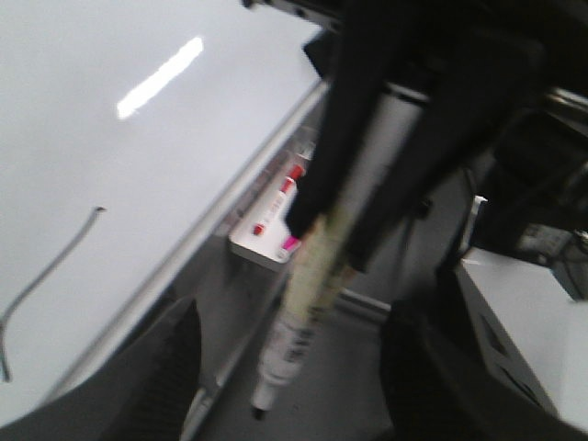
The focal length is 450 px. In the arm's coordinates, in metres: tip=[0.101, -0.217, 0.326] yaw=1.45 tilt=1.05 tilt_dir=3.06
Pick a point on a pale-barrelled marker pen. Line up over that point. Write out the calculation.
Pale-barrelled marker pen: at (299, 322)
Going straight down, the gripper lands at: (297, 384)
Offset right in the image ≈ 0.001 m
Offset up in the image ≈ 0.013 m
Image right, in the arm's axes = (cos(yaw), sin(yaw)) = (cos(1.45), sin(1.45)) = (0.121, 0.993)
Image up, in the arm's axes = (-sin(yaw), cos(yaw)) = (-0.993, 0.121)
Move = offset right × image right + offset up × image up = 0.001 × (0.121, 0.993) + 0.013 × (-0.993, 0.121) = (-0.013, 0.003) m
Target = tip + move = (0.101, -0.217) + (-0.013, 0.003) = (0.088, -0.214) m
Distance to move = √((-0.013)² + 0.003²) = 0.013 m
Lined up to begin with (within 0.02 m)? 0.013 < 0.02, so yes
